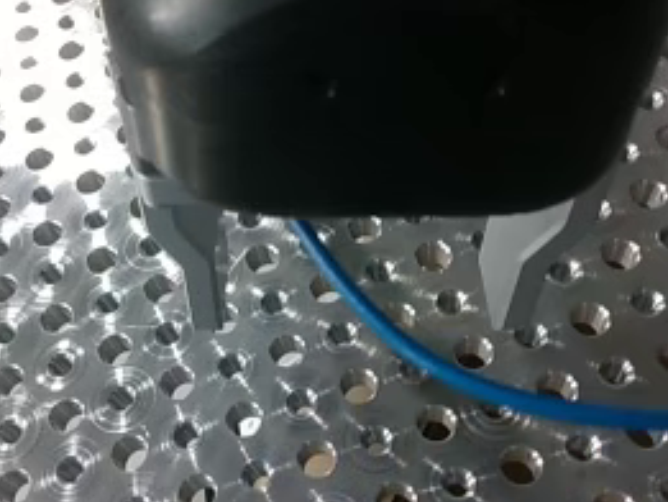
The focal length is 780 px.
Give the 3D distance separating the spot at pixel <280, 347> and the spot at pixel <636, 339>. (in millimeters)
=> I get 83 millimeters.
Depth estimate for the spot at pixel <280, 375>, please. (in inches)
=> Somewhere near 7.4 inches.
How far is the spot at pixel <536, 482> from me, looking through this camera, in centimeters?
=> It's roughly 16.8 centimeters from the lens.
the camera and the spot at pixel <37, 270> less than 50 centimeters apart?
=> Yes
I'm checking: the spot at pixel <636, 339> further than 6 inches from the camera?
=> Yes
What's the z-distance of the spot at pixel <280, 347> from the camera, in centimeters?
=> Estimated at 19.2 centimeters.
